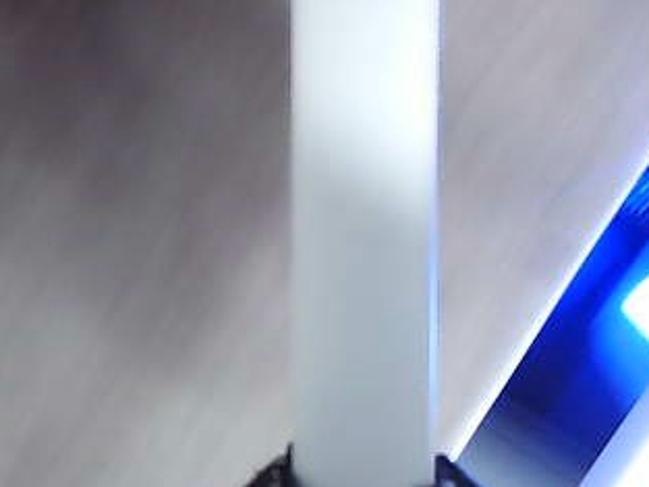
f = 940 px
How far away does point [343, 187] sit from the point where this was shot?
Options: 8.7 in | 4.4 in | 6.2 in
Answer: 4.4 in
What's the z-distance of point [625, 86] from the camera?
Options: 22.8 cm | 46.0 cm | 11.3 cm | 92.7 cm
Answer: 22.8 cm
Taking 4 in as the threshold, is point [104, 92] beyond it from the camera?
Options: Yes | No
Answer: Yes
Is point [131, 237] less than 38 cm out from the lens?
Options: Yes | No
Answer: Yes
